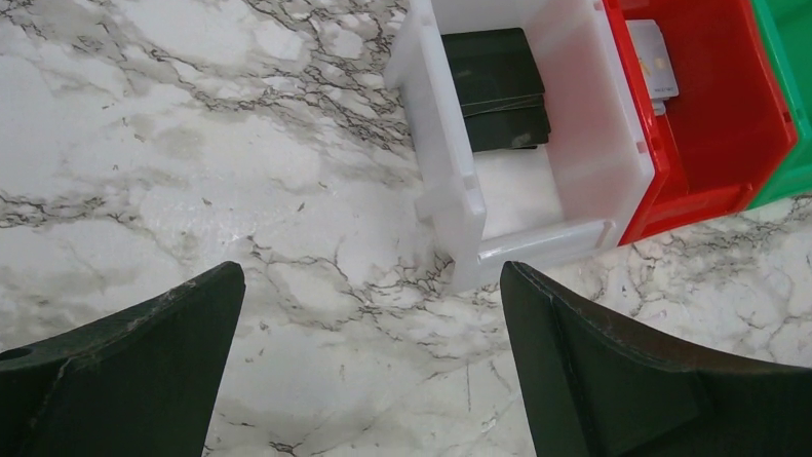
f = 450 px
the red bin @ [722, 138] separation from fingertips: 31.1 centimeters.
the white bin @ [537, 205] separation from fingertips: 20.2 centimeters.
